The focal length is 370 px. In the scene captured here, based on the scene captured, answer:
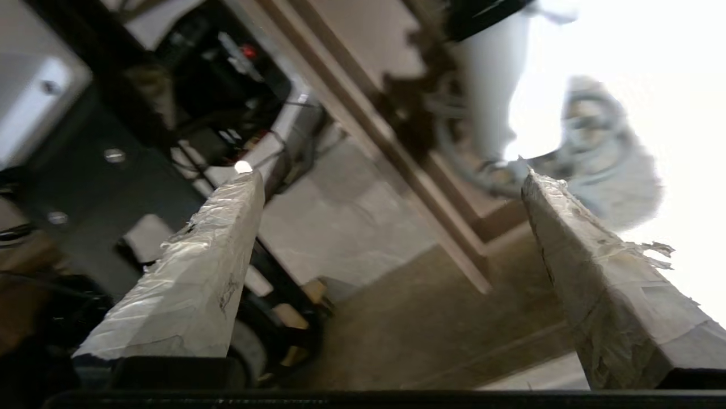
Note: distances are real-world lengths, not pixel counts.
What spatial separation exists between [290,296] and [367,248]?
886mm

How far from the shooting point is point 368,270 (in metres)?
1.253

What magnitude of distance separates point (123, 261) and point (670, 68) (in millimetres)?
398

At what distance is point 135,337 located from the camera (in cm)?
6.5

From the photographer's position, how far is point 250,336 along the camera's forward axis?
0.309 metres

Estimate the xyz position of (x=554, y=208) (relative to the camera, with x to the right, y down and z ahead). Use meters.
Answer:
(0.054, 0.000, 0.105)

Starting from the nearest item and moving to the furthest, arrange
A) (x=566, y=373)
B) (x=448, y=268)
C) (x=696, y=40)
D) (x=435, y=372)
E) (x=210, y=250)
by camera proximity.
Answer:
(x=210, y=250) < (x=696, y=40) < (x=566, y=373) < (x=435, y=372) < (x=448, y=268)

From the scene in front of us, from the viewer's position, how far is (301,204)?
1190 millimetres

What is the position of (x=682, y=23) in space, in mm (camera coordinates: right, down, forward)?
(134, -78, 154)

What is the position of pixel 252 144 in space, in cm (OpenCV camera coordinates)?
(-29.1, -15.9, 91.6)

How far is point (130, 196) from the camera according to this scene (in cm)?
30.0

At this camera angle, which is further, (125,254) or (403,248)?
(403,248)

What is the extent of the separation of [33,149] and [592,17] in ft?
1.313

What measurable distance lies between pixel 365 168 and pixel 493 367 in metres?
0.661

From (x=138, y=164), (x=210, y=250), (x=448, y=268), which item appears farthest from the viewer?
(x=448, y=268)

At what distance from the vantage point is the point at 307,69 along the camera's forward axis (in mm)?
586

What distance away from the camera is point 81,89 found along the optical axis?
11.10 inches

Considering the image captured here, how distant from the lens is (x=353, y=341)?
1.056m

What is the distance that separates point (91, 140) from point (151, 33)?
679 mm

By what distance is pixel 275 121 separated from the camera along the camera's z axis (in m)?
0.864

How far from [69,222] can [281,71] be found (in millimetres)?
585

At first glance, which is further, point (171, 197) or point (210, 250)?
point (171, 197)

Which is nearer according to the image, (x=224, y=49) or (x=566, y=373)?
(x=566, y=373)
